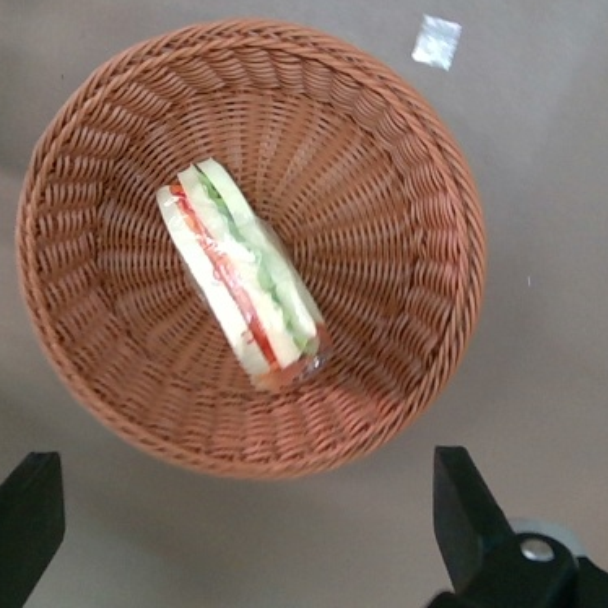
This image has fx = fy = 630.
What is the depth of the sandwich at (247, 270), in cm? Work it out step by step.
Physical span ≈ 5.2 cm
Edge pixels: (204, 295), (283, 251)
Span in the image = √((283 - 204)² + (295 - 251)²) = 90 px
Depth = focal length · physical span / span in the image = 630 · 5.2 / 90 = 36.4 cm
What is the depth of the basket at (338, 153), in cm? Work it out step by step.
Physical span ≈ 29.0 cm
Edge pixels: (18, 248), (483, 248)
Span in the image = 483 - 18 = 465 px
Depth = focal length · physical span / span in the image = 630 · 29.0 / 465 = 39.3 cm
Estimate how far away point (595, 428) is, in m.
0.46
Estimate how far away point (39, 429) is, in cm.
48.3
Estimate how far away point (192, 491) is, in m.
0.49
